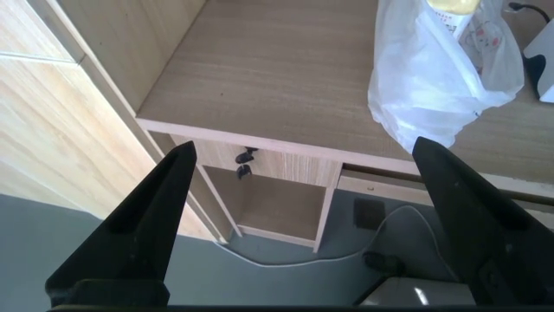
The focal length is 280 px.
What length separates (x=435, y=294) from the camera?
93.0 centimetres

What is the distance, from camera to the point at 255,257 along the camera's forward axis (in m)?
1.030

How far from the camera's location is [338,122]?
41.7 cm

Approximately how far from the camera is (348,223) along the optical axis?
3.509ft

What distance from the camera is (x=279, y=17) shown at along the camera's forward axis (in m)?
0.557

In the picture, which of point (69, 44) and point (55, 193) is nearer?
point (69, 44)

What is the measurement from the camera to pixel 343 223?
3.513 feet

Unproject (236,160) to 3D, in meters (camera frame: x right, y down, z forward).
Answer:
(-0.064, -0.001, 0.450)

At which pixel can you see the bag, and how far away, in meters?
(433, 78), 0.298 meters

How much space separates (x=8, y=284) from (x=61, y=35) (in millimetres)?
1195

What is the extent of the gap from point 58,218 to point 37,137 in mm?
809

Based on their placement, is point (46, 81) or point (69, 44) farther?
point (46, 81)

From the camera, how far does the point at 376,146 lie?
393 millimetres

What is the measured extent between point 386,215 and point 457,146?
0.744 metres

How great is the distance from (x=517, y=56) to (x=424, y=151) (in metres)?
0.415

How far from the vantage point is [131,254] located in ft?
0.251

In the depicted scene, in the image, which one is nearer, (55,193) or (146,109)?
(146,109)

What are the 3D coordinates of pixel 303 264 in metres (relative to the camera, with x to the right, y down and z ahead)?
(0.095, 0.371, 1.008)
